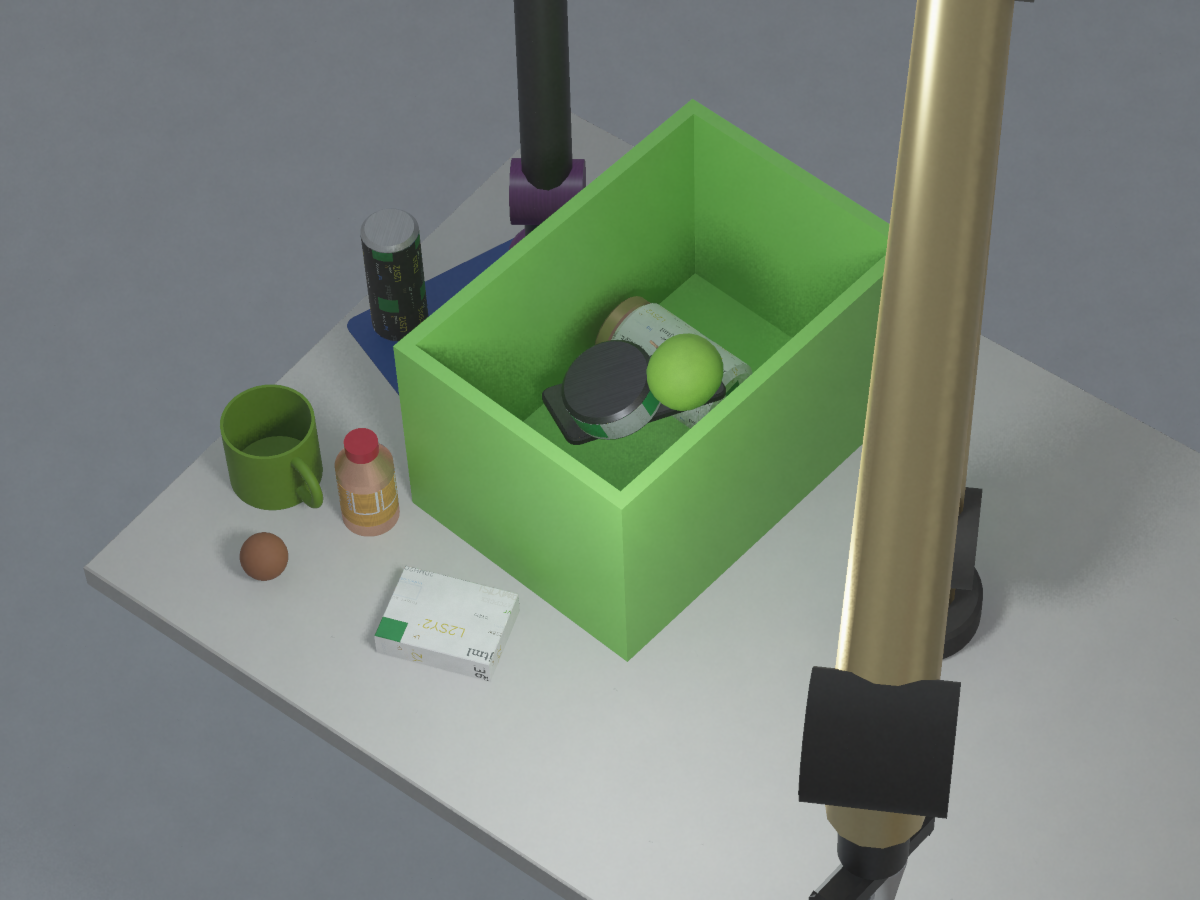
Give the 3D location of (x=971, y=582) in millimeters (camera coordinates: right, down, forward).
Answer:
(309, 110, 2740)

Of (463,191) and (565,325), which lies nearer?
(565,325)

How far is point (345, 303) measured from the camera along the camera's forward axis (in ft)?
13.028

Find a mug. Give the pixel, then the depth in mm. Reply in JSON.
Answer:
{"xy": [272, 448], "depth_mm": 2984}

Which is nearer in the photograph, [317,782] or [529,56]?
[529,56]

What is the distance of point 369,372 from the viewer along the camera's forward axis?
3041 mm

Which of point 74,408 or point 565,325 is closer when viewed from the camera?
point 565,325

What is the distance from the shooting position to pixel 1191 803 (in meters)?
2.734

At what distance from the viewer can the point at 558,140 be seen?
2950 millimetres

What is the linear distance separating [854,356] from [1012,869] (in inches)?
18.37

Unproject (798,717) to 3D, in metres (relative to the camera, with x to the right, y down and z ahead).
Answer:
(0.169, 0.227, 2.797)

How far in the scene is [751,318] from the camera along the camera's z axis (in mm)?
3063

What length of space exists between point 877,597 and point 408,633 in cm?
81.2

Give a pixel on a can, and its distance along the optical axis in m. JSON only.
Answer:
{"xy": [610, 390], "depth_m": 2.831}

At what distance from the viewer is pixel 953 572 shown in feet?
8.971

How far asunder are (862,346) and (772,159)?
18.6cm

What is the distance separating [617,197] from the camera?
2904 millimetres

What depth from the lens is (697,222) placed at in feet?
9.970

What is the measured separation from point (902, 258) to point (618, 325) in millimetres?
804
